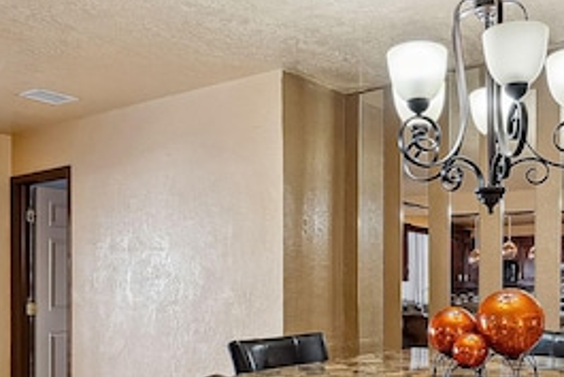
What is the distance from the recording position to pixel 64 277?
5.87m

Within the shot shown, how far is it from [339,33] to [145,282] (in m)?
2.15

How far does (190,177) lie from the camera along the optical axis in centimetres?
431

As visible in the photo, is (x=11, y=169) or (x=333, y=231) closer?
(x=333, y=231)

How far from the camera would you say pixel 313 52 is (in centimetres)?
358

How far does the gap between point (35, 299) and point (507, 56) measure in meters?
4.82

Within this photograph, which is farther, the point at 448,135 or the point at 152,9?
the point at 448,135

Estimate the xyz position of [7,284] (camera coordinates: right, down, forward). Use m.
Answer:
(-2.15, 0.80, 5.67)

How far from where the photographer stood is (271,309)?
3726mm

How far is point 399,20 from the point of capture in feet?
10.2

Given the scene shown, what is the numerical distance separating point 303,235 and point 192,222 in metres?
0.78

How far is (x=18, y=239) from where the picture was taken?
5.71 meters

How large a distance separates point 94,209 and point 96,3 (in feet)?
6.95

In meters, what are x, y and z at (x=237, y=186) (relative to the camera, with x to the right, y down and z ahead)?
(-0.24, 0.00, 4.02)

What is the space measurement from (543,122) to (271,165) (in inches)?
59.0

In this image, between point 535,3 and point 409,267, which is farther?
point 409,267

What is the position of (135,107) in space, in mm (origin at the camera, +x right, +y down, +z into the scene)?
(-940, -506, 4766)

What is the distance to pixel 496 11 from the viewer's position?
214 centimetres

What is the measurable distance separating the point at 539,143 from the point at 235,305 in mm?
1940

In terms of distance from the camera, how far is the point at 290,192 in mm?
3796

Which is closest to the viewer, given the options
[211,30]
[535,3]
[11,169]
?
[535,3]

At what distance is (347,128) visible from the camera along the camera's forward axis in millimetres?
4200

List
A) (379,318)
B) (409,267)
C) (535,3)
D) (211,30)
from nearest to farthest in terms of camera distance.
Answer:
(535,3) → (211,30) → (379,318) → (409,267)
